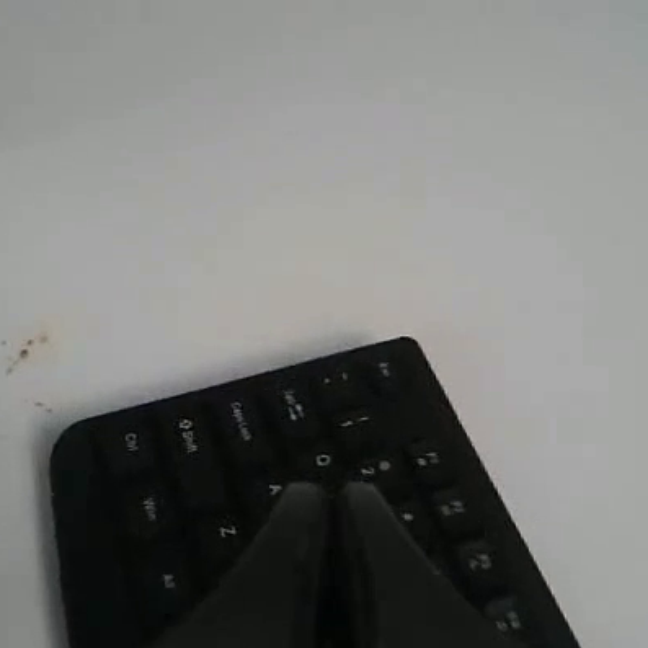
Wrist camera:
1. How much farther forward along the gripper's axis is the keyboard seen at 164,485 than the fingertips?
13.2 centimetres forward.
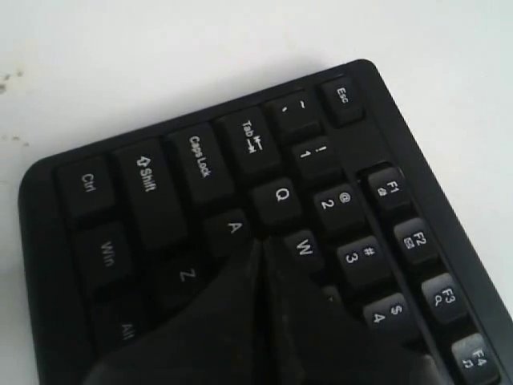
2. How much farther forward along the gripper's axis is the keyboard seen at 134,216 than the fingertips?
1.7 centimetres forward.
